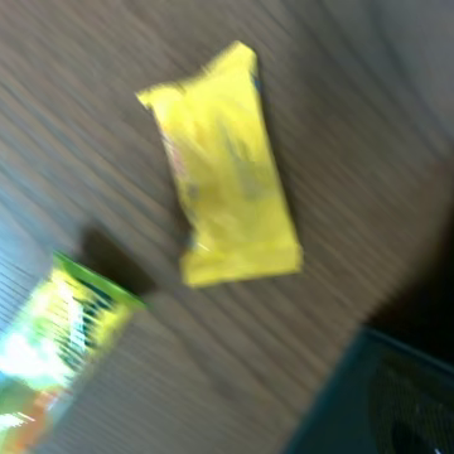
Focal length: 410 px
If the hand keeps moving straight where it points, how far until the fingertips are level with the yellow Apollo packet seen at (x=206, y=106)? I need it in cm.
13.1 cm
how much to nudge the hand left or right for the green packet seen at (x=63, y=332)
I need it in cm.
5.4 cm to the left
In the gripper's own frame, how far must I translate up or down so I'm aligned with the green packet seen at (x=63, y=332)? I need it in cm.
6.1 cm down
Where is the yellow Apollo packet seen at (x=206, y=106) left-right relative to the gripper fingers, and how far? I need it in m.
0.014 m to the right
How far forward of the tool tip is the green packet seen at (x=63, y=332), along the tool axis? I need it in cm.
8.5 cm
